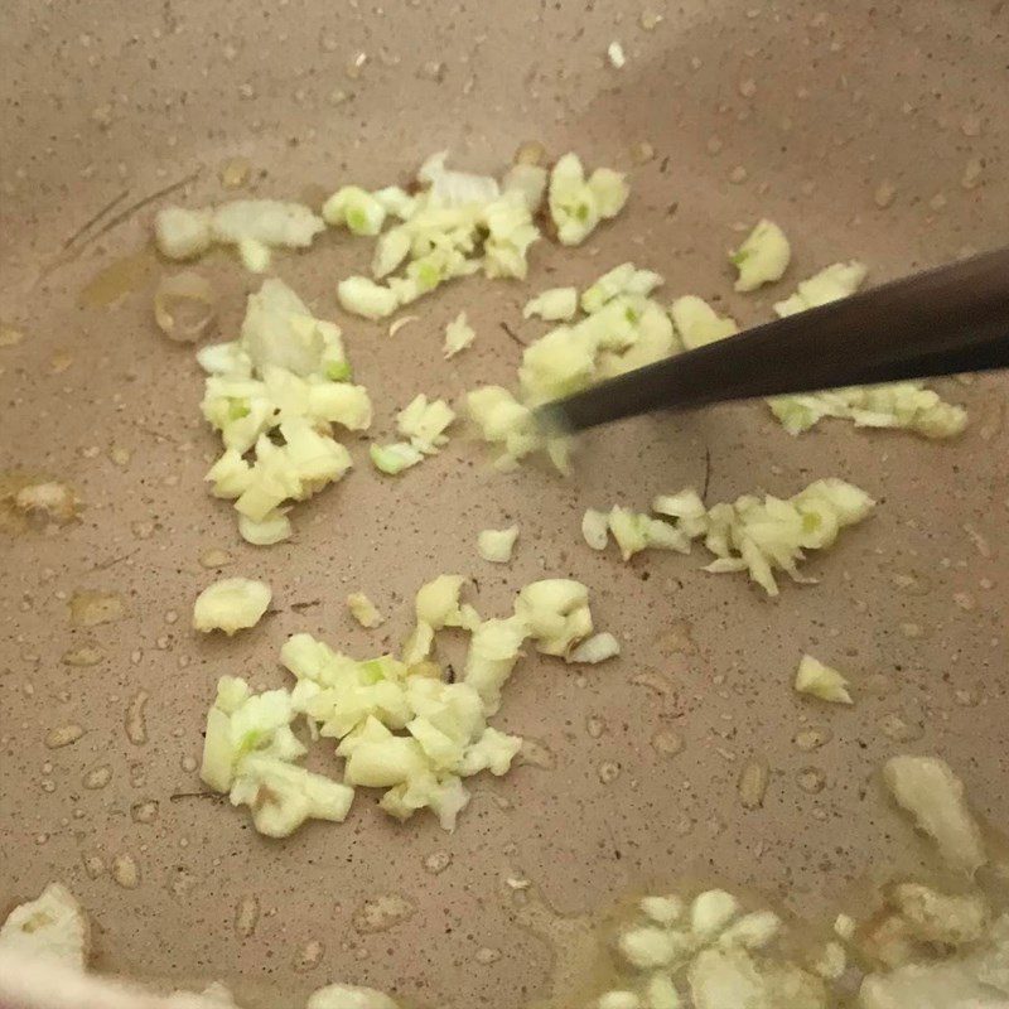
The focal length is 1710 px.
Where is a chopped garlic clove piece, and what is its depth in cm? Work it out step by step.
Location: (937, 807)
Opposite edges: (899, 757), (980, 867)
Span in the image = √((980 − 899)² + (867 − 757)²) = 137 px
Physical span ≈ 1.5 cm
Depth = focal length × physical span ÷ span in the image = 1710 × 1.5 ÷ 137 = 18.7 cm
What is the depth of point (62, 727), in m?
0.194
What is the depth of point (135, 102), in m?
0.230
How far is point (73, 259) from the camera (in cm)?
23.0
